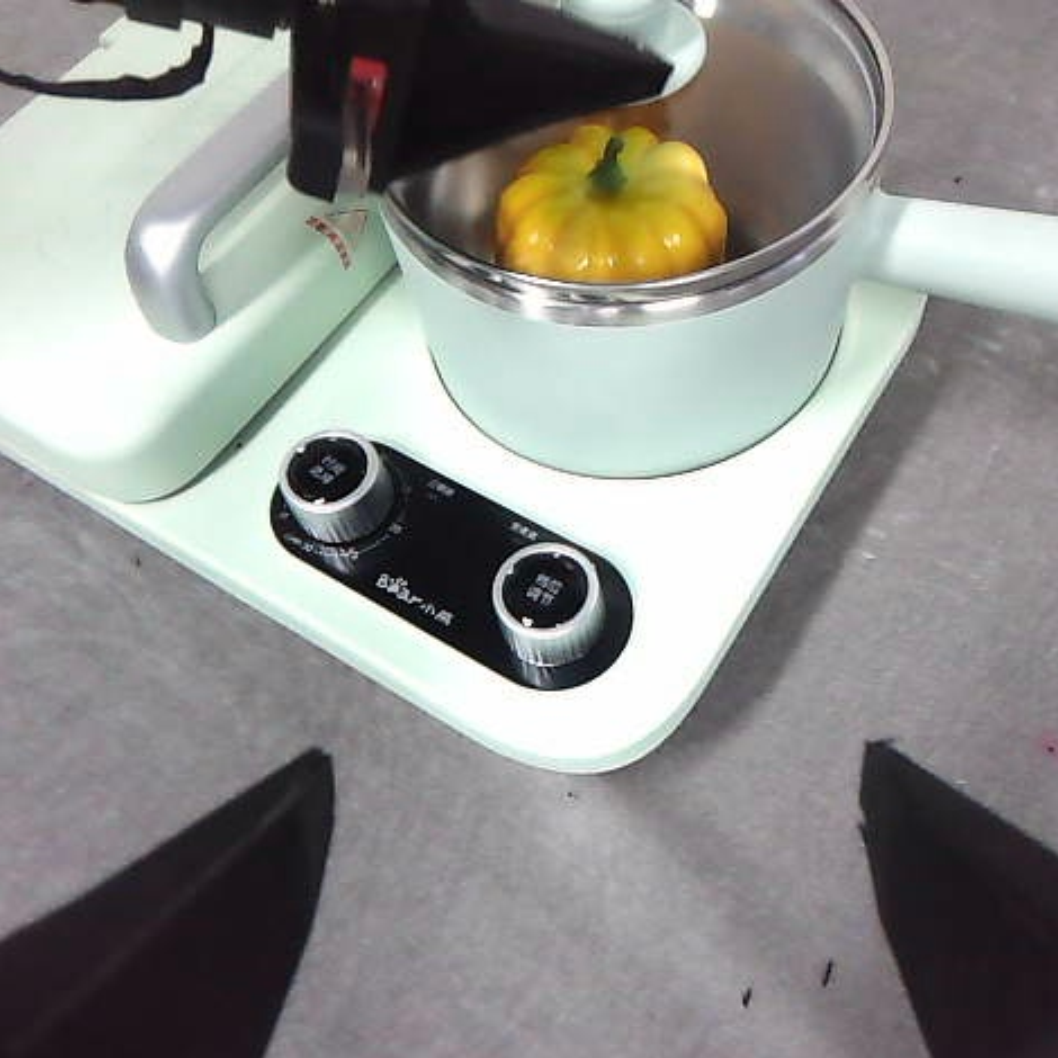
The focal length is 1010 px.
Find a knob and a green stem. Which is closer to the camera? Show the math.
Knob: pixel (545, 584), depth ≈ 30.6 cm
Green stem: pixel (606, 178), depth ≈ 34.2 cm
Compare the depths: 30.6 < 34.2
Closer: knob
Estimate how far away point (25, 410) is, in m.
0.34
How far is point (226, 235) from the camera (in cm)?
34.6
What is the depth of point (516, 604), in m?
0.30
